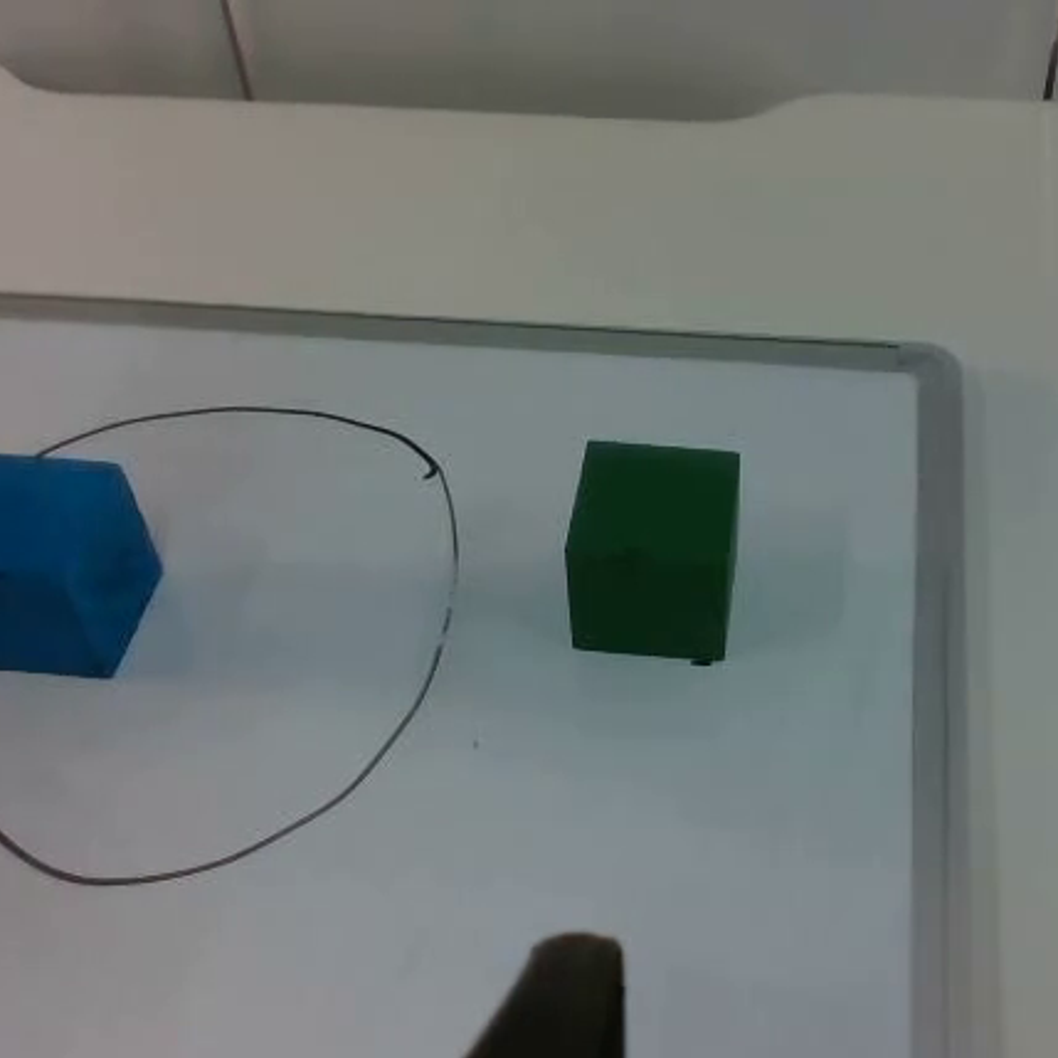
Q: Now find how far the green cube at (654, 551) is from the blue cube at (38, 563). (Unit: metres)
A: 0.181
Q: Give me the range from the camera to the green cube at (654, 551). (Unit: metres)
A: 0.449
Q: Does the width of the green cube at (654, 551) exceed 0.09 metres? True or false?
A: False.
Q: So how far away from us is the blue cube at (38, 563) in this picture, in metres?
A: 0.445
